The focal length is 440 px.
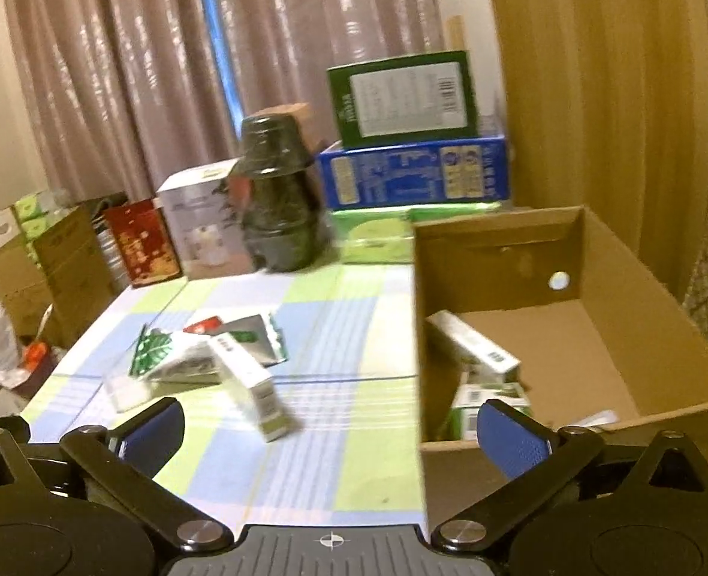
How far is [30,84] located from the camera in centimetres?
149.2

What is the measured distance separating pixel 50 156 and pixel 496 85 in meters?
1.90

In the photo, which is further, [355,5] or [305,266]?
[355,5]

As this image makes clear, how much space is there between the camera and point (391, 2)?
4.410 feet

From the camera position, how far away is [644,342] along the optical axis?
1.142ft

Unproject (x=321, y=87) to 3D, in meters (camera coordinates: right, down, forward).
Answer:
(-0.112, -0.725, 1.512)

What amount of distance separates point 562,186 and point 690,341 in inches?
23.90

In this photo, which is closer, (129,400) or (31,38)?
(129,400)

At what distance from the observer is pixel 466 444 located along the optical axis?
0.729 ft

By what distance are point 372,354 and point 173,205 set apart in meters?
0.44

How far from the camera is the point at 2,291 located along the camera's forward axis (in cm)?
110.7

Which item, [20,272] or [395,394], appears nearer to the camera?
[395,394]

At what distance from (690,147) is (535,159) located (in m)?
0.38

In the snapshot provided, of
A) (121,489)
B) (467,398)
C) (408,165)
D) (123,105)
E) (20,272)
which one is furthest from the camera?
(123,105)

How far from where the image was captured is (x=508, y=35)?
67.6cm

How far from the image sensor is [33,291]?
1123mm

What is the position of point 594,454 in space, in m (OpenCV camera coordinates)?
(0.048, 0.033, 0.076)

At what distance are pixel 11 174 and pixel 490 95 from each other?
2007mm

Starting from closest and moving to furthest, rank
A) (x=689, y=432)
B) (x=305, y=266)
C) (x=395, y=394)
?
(x=689, y=432)
(x=395, y=394)
(x=305, y=266)

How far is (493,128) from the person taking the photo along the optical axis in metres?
0.63

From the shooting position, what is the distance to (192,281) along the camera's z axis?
2.557 ft

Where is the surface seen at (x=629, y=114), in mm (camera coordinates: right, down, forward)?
(539, -337, 711)

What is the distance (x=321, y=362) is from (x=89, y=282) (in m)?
1.22
